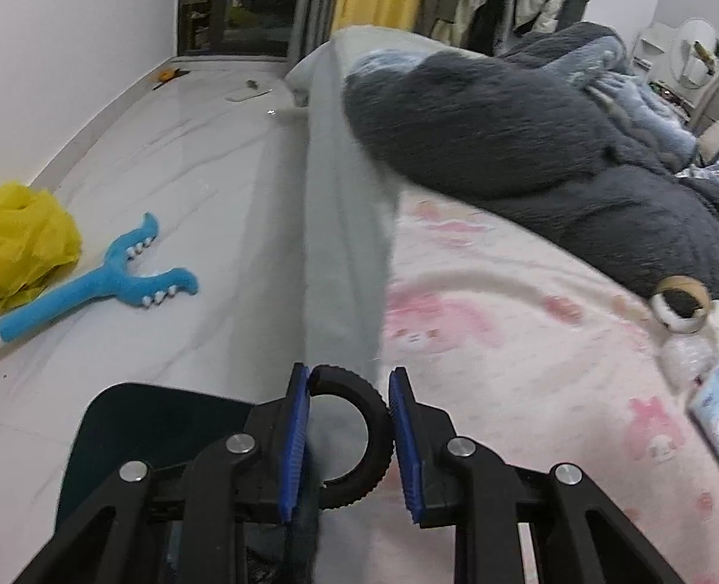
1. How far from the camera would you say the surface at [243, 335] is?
654 mm or so.
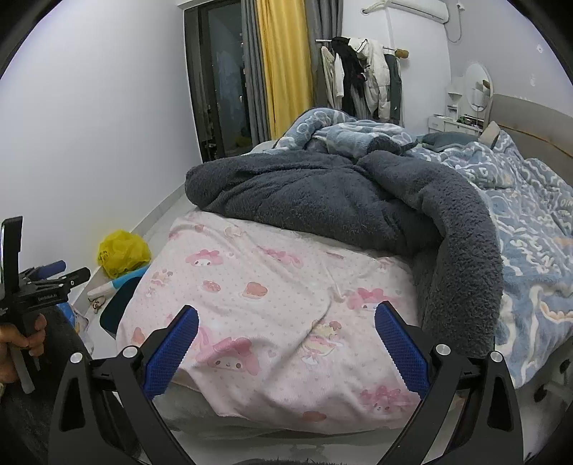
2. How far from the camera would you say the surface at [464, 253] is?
143 mm or so.
